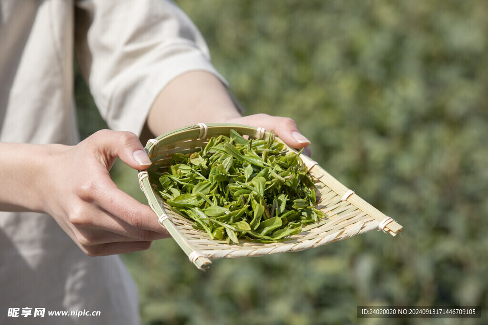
**Question:** 20 cm: is the bamboo tray farther than that from the camera? Reply YES or NO.
**Answer:** YES

**Question:** How far is the surface at (65,21) from me, looking through this camera?
**Answer:** roughly 67.6 cm

**Question:** From this vantage point, how far off is the pile of tea leaves?
**Answer:** roughly 59.4 cm

**Question:** Which one is closer up, the surface at (152,26) or the surface at (212,177)?
**Answer:** the surface at (212,177)

